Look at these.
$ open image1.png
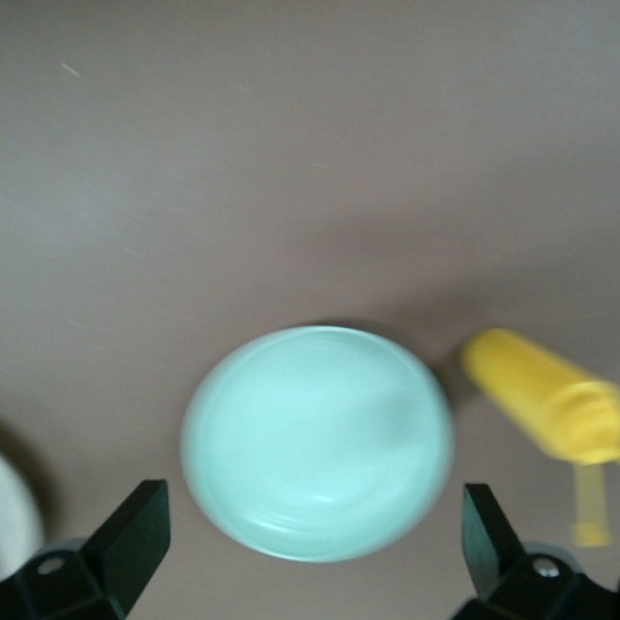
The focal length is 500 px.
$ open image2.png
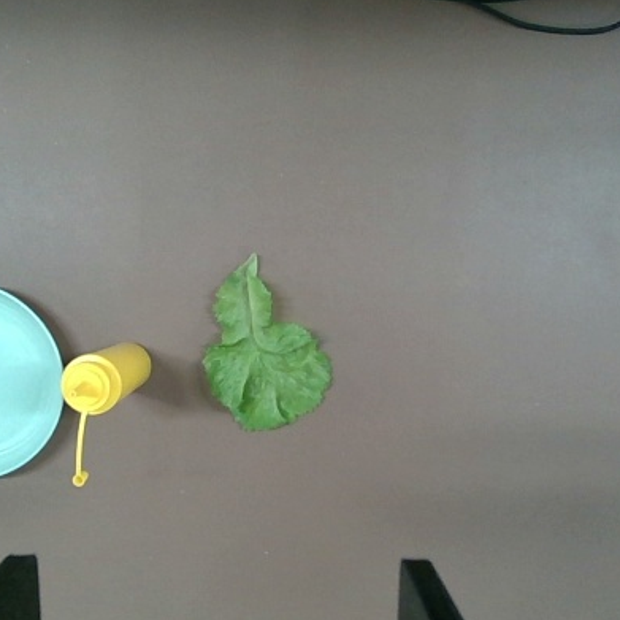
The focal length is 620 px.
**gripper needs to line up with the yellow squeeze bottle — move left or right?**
left

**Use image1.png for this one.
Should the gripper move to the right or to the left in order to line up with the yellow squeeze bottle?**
right

